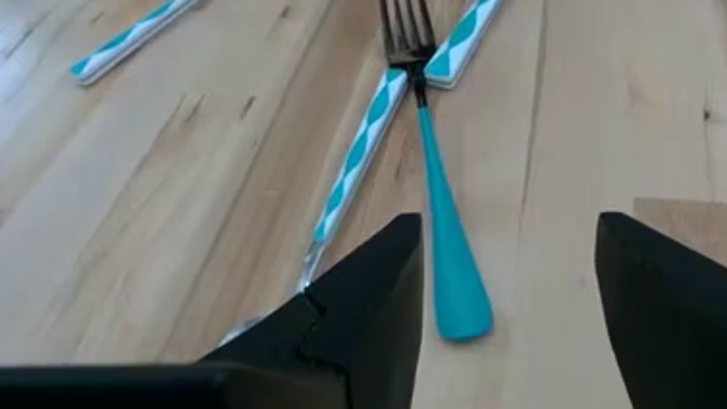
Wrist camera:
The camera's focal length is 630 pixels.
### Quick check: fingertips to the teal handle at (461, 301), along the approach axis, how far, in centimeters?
8.9

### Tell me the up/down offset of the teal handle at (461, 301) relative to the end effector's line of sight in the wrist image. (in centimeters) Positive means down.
+7.5

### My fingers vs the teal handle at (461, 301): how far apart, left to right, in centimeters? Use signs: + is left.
+0.8

